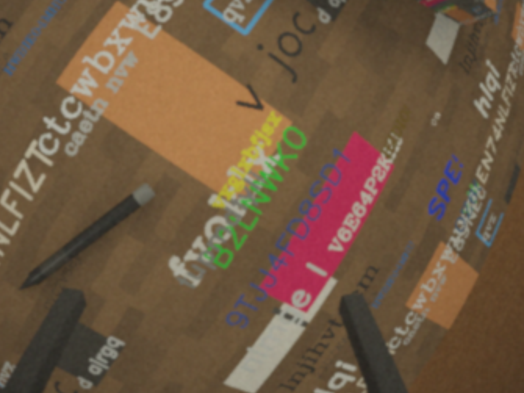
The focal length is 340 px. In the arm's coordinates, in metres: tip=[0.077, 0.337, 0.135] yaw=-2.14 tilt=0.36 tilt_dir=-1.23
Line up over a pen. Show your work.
Pen: at (89, 235)
Where the gripper would land: (189, 249)
Offset right in the picture ≈ -0.057 m
Offset up in the picture ≈ 0.012 m
Picture right, in the arm's axes = (cos(yaw), sin(yaw)) = (cos(-2.14), sin(-2.14)) = (-0.539, -0.842)
Picture up, in the arm's axes = (-sin(yaw), cos(yaw)) = (0.842, -0.539)
Move = offset right · picture right + offset up · picture up = -0.057 · (-0.539, -0.842) + 0.012 · (0.842, -0.539) = (0.041, 0.042) m
Target = tip + move = (0.077, 0.337) + (0.041, 0.042) = (0.118, 0.379) m
Distance to move = √(0.041² + 0.042²) = 0.059 m
Lined up to begin with (within 0.02 m)? 0.059 ≥ 0.02, so no
